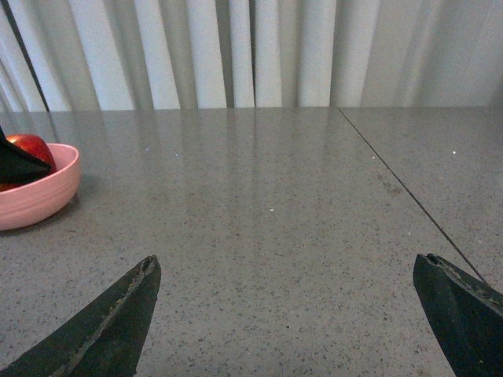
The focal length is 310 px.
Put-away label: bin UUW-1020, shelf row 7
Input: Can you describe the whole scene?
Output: A mostly empty grey speckled surface stretches back towards pale pleated drapes. At the left edge is a container with something red and a dark object in it, partly cut off by the frame. Two dark gripper fingers reach in from the bottom corners.
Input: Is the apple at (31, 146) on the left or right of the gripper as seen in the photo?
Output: left
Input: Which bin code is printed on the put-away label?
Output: UUW-1020
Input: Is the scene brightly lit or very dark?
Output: Brightly and evenly lit
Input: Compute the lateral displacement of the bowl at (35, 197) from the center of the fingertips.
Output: 21.4 centimetres left
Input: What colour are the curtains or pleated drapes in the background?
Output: White, slightly grey-blue
